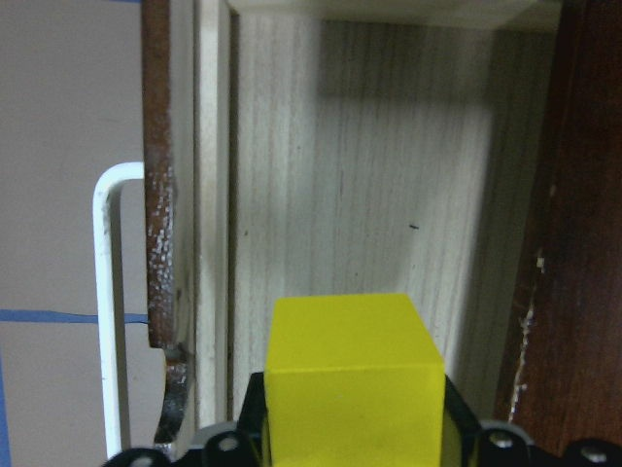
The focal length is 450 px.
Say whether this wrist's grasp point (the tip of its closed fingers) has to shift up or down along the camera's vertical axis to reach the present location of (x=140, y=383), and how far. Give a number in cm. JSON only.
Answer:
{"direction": "down", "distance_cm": 6.7}

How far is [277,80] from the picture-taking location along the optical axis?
0.702 ft

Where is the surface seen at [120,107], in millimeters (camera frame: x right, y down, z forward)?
(-140, -93, 327)

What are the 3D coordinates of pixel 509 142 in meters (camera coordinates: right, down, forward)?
(0.099, -0.047, 0.228)

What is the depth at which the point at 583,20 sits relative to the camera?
0.137 metres

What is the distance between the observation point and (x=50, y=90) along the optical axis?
320 mm

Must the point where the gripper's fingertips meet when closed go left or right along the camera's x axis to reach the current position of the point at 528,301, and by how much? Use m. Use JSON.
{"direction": "right", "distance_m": 0.061}

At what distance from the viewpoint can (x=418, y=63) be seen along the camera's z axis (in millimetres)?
216

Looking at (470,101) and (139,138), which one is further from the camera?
(139,138)

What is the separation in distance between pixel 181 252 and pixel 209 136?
0.048 m

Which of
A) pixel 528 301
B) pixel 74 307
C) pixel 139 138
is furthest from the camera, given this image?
pixel 74 307

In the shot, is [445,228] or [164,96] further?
[445,228]

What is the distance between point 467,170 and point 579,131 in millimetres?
89

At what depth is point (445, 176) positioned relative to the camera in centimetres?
22.9

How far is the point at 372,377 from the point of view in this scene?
4.91 inches

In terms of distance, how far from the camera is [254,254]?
0.231 m

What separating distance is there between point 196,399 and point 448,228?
0.490ft

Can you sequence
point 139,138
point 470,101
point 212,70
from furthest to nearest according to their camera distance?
point 139,138 > point 470,101 > point 212,70

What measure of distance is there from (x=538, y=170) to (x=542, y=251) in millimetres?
27

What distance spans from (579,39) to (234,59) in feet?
0.460

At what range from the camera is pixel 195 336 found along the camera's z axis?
0.649ft

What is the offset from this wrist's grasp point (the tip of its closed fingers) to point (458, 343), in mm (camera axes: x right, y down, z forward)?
(68, 3, 91)

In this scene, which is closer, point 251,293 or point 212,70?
point 212,70

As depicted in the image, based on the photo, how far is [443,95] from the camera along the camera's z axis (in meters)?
0.221

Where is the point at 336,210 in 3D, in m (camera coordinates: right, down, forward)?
(0.012, -0.013, 0.229)

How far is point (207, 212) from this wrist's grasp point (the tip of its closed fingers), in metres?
0.092
